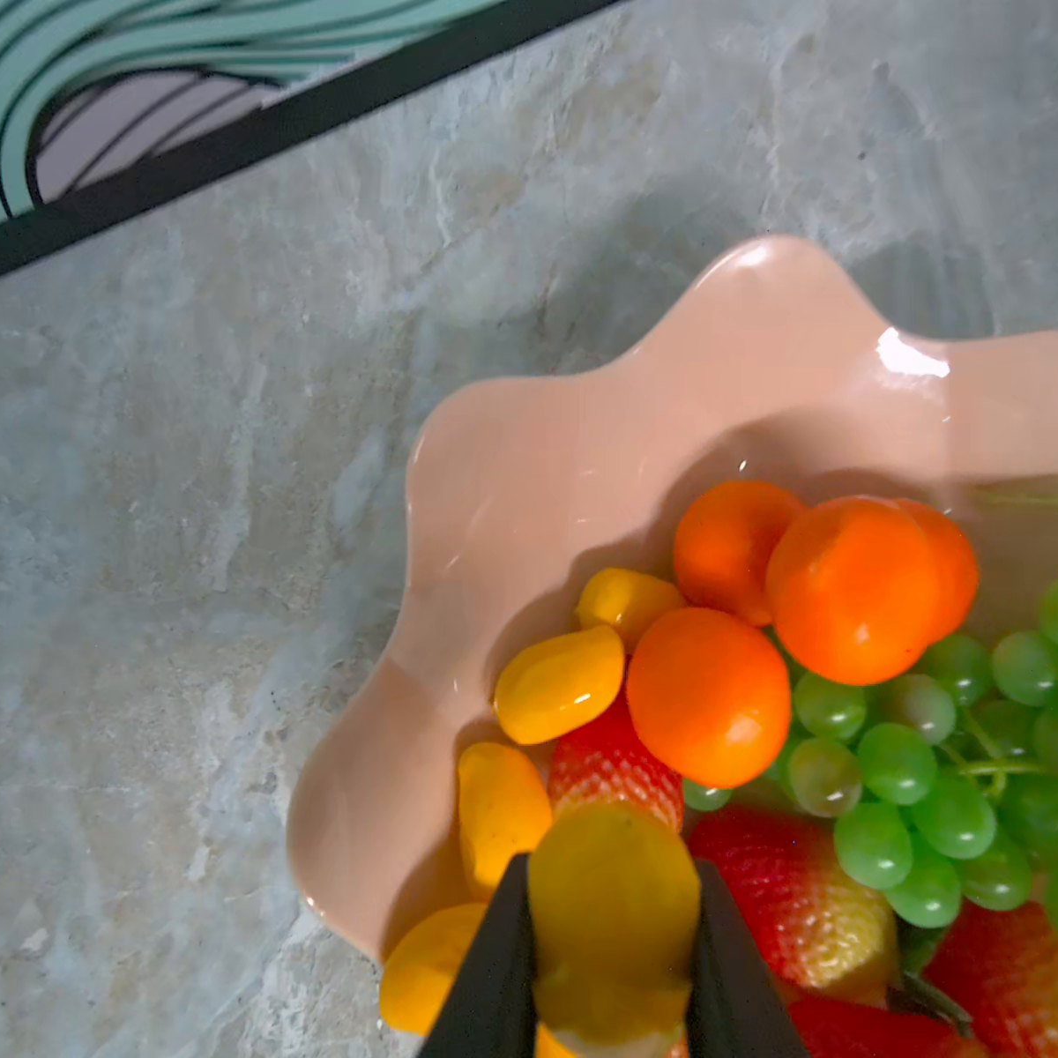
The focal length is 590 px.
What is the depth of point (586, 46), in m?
0.24
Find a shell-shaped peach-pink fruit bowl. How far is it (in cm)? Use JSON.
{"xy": [771, 383], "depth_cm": 17.7}
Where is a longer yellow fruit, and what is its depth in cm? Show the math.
Position in the image: (560, 681)
Edges: (495, 707), (623, 664)
Apparent span = sqrt((623 - 495)^2 + (707 - 664)^2) = 135 px
Real span ≈ 3.7 cm
Depth = focal length * real span / apparent span = 590 * 3.7 / 135 = 16.2 cm
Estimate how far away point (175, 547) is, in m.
0.21
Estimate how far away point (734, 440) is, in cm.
18.7
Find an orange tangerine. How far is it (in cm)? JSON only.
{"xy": [854, 567], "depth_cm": 13.8}
